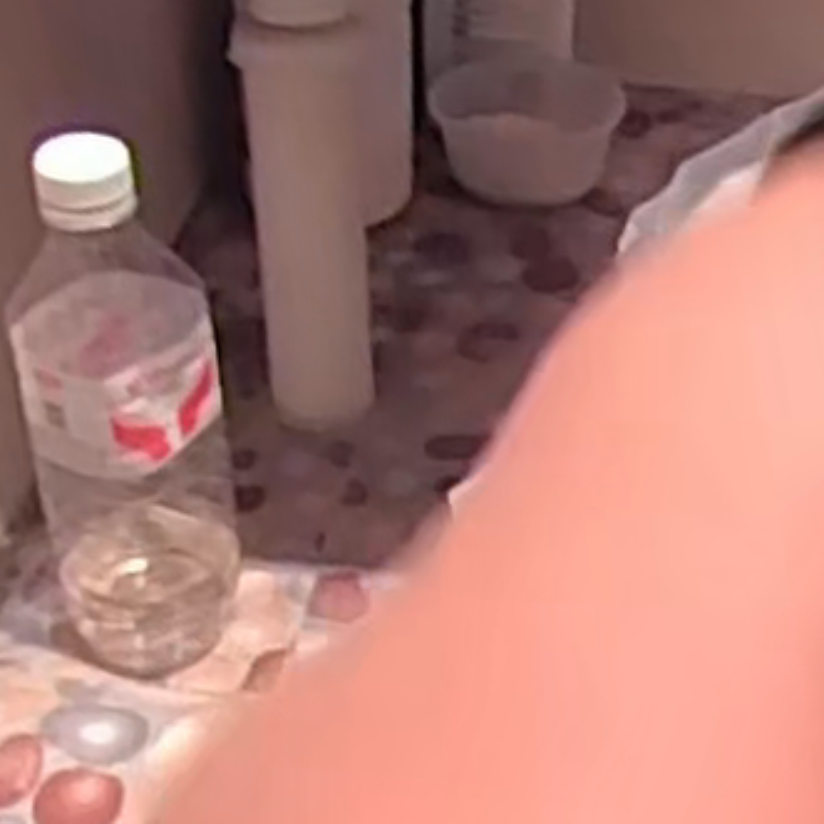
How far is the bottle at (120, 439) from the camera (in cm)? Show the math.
Opposite edges: (72, 131), (175, 671)
Physical span ≈ 21.2 cm
Span in pixels = √((175 - 72)² + (671 - 131)²) = 550 px
Focal length ≈ 1770 px
Depth = focal length × physical span / span in pixels = 1770 × 21.2 / 550 = 68.2 cm
